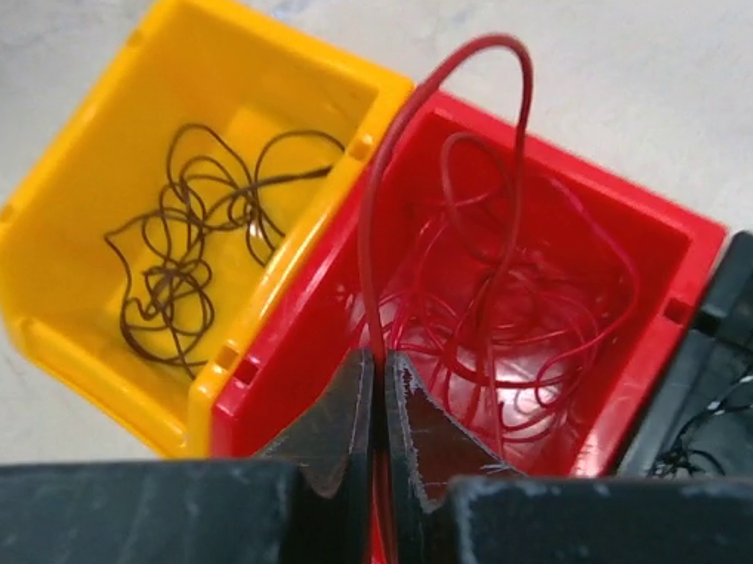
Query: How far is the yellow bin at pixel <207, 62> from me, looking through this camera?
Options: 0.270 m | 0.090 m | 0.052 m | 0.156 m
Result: 0.270 m
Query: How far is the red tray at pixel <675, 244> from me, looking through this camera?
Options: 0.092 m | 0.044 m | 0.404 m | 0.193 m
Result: 0.193 m
